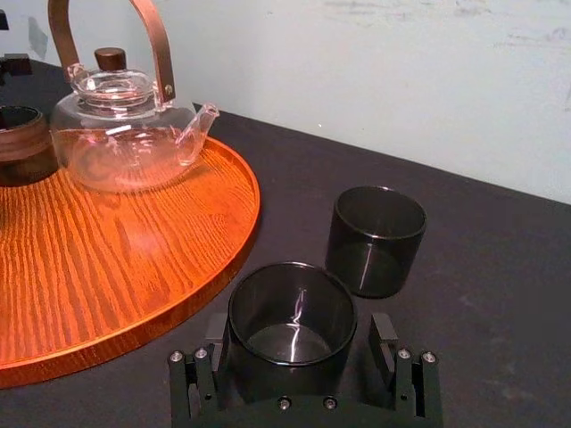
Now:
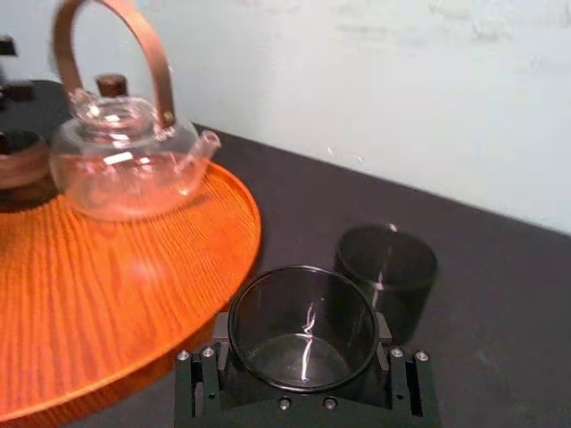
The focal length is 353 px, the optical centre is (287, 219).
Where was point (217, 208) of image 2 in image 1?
[215, 179]
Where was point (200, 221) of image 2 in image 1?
[200, 191]
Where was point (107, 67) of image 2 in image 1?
[94, 46]
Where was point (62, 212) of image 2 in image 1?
[65, 185]
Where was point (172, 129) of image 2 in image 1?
[171, 103]
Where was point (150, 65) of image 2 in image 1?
[150, 36]
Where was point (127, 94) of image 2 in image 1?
[125, 68]
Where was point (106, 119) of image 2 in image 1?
[106, 92]
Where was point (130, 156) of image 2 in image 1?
[131, 129]
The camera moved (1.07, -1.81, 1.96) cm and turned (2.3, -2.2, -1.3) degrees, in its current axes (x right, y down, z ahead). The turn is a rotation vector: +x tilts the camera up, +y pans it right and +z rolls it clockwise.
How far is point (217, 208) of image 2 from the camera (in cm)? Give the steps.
In image 1: (215, 179)
Lens distortion: small
With the camera's turn undone = (215, 179) rotated by (-2.3, 2.2, 1.3) degrees = (230, 192)
Disparity in y = 192 − 208 = -16 px
Pixels from centre = 192 − 219 = -27 px
Depth = (focal length × move down − pixels from centre × move ahead) / disparity = (353 × (-1.81) − (-27) × 1.96) / (-16) = (-638.93 − (-52.92)) / (-16) = -586.01 / (-16) = 36.6 cm
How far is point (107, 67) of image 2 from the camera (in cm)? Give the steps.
In image 1: (94, 46)
Lens distortion: small
With the camera's turn undone = (94, 46) rotated by (-2.3, 2.2, 1.3) degrees = (118, 62)
Disparity in x = 118 − 107 = 11 px
Pixels from centre = 118 − 287 = -169 px
Depth = (focal length × move right − pixels from centre × move ahead) / disparity = (353 × 1.07 − (-169) × 1.96) / 11 = (377.71 − (-331.24)) / 11 = 708.95 / 11 = 64.5 cm
